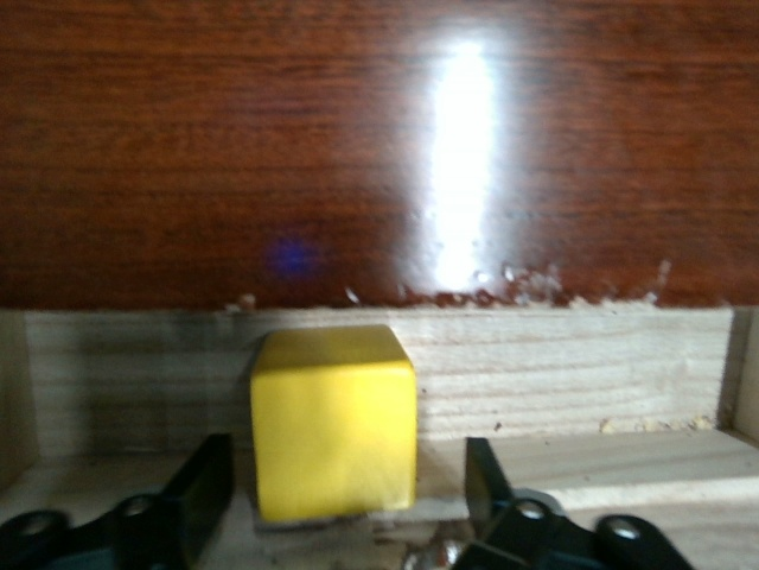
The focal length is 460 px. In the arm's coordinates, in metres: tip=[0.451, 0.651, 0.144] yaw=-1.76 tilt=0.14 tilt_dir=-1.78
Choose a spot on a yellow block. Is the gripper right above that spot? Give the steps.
Yellow block: at (335, 420)
Where the gripper would land: (352, 454)
Error right in the picture ~ -0.008 m
Error up in the picture ~ 0.024 m
Picture right, in the arm's axes = (cos(yaw), sin(yaw)) = (cos(-1.76), sin(-1.76)) = (-0.188, -0.982)
Picture up, in the arm's axes = (-sin(yaw), cos(yaw)) = (0.982, -0.188)
Move = error right * picture right + error up * picture up = -0.008 * (-0.188, -0.982) + 0.024 * (0.982, -0.188) = (0.025, 0.003) m
New position = tip + move = (0.451, 0.651) + (0.025, 0.003) = (0.476, 0.654) m
Length of the move = sqrt(0.025**2 + 0.003**2) = 0.025 m
Lined up (within 0.02 m)? 0.025 >= 0.02, so no
